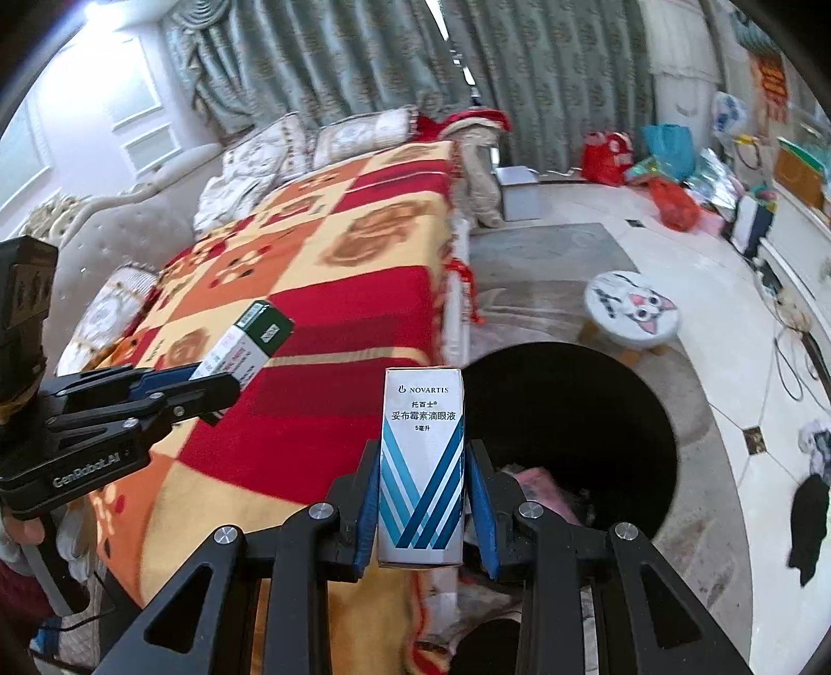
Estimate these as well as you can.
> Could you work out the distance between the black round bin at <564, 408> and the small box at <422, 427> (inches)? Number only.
8.2
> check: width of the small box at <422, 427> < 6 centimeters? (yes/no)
yes
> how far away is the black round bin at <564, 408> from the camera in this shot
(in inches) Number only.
10.6
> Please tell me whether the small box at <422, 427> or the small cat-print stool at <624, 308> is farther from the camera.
small cat-print stool
